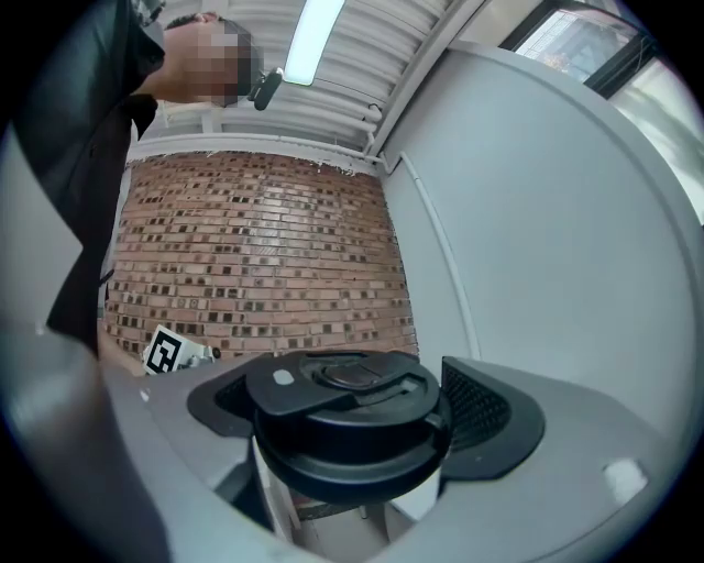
How far into the scene is the lid at (347, 423), counting from the camera? In m, please. Answer: 0.052 m.
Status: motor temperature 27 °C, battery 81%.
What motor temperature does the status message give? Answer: 27 °C.
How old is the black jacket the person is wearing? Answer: I can't tell that from a photo.
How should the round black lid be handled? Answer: Grip it gently by its sides.
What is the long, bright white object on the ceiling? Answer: It is a ceiling light.
